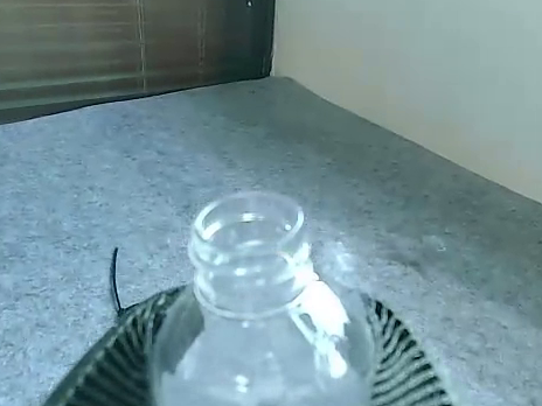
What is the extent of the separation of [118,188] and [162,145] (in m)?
0.10

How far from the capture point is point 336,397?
102mm

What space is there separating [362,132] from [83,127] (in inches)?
12.80

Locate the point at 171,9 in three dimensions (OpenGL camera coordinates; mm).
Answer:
(-134, 261, -714)

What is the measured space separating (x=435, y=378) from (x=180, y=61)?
0.72m

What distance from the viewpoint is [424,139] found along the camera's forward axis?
60.1cm

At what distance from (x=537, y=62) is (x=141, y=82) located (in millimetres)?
504

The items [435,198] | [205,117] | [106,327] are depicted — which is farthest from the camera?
[205,117]

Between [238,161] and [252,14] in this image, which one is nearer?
[238,161]

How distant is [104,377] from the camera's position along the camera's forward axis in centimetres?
9.3

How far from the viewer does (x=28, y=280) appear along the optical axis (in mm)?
375

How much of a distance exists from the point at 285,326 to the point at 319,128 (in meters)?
0.54

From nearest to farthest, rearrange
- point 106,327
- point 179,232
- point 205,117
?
point 106,327 < point 179,232 < point 205,117

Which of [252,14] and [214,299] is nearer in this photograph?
[214,299]

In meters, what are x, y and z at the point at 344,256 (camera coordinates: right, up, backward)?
(0.057, -0.042, -0.411)

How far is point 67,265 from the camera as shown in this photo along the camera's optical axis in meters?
0.39

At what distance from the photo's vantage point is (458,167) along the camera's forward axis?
55.8 cm

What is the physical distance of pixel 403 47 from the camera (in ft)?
1.95

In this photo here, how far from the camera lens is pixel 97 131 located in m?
0.60

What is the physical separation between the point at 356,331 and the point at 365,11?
0.59 metres

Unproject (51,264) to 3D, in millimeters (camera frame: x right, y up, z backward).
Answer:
(-160, -45, -392)

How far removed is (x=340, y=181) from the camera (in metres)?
0.52

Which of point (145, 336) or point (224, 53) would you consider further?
point (224, 53)
